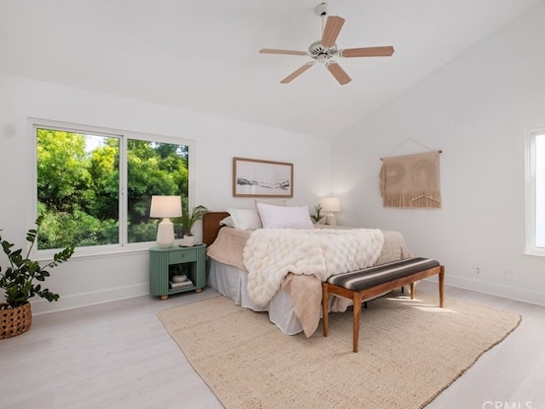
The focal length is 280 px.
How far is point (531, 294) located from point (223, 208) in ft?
12.8

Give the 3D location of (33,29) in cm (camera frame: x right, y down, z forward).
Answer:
(-200, -146, 237)

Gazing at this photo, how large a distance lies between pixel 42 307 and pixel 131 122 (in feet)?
7.11

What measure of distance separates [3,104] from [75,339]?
227 centimetres

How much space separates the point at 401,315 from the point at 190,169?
304cm

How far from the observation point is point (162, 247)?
3291mm

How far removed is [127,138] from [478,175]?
4.42 m

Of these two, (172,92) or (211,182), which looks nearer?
(172,92)

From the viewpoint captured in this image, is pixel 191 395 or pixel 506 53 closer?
pixel 191 395

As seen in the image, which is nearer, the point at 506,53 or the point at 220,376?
the point at 220,376

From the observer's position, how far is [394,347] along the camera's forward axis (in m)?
2.15

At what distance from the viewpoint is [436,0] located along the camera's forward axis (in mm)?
2847

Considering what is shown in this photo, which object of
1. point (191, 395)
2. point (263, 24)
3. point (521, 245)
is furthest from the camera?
point (521, 245)

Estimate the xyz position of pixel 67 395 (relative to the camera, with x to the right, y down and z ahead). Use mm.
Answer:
(-1199, 1120, 1648)

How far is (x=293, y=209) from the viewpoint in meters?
3.98

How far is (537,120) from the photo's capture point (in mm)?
3106

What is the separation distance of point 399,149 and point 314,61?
2.42 meters

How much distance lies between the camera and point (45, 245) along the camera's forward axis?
9.67 feet

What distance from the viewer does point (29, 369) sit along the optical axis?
191 cm

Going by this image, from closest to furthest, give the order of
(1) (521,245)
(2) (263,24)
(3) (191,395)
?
(3) (191,395), (2) (263,24), (1) (521,245)

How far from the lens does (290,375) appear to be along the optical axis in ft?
5.95

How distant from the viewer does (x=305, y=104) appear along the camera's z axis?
425 cm

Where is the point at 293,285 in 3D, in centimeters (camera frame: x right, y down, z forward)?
(18, 68, 234)
